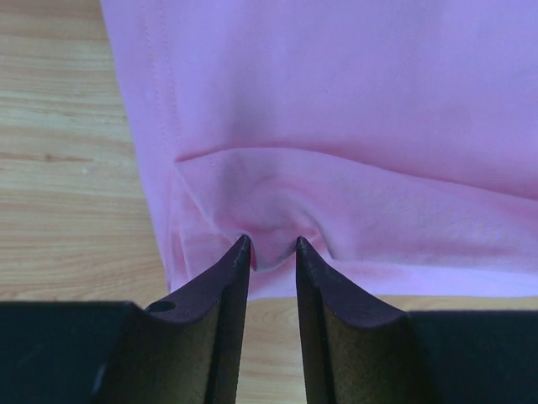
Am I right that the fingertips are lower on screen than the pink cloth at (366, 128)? Yes.
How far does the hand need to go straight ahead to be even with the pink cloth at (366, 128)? 3.8 centimeters.
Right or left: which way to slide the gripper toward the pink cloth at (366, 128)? Right.
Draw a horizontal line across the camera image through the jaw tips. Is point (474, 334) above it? No.
